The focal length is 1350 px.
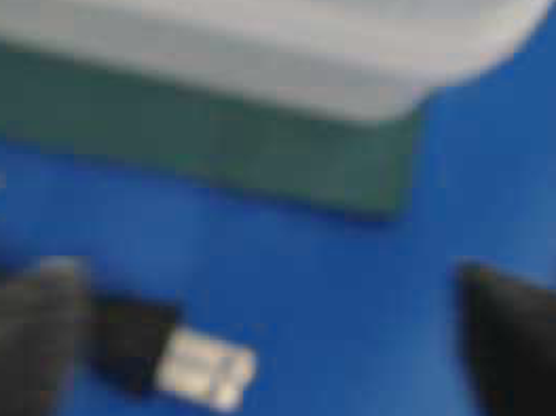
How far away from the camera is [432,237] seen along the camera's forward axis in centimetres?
31.2

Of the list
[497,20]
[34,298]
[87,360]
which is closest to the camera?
[34,298]

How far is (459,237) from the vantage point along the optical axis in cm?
31.3

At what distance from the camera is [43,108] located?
0.304 metres

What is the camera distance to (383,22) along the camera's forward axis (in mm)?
236

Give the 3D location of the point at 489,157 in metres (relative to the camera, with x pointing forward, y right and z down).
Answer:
(0.317, 0.050, -0.012)

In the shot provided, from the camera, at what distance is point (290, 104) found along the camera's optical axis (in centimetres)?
29.9

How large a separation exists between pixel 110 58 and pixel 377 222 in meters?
0.073

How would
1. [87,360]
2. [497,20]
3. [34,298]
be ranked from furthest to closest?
1. [87,360]
2. [497,20]
3. [34,298]

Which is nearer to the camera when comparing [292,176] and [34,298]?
[34,298]

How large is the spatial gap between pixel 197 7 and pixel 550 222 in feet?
0.383

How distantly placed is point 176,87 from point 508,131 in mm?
79

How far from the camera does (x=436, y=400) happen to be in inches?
11.98

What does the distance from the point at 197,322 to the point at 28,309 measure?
15.9cm

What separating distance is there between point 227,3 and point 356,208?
83 mm

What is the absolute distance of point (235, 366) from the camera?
28.6 cm

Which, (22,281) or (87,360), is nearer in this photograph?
(22,281)

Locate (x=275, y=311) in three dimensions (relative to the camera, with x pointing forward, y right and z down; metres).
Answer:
(0.304, 0.000, 0.023)

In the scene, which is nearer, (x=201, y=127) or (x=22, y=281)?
(x=22, y=281)

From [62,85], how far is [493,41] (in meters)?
0.111

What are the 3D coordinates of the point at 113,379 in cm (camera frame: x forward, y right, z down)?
(28.6, -3.5, 3.7)

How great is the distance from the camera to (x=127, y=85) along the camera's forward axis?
12.07 inches

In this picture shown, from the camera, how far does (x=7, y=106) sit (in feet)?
0.993
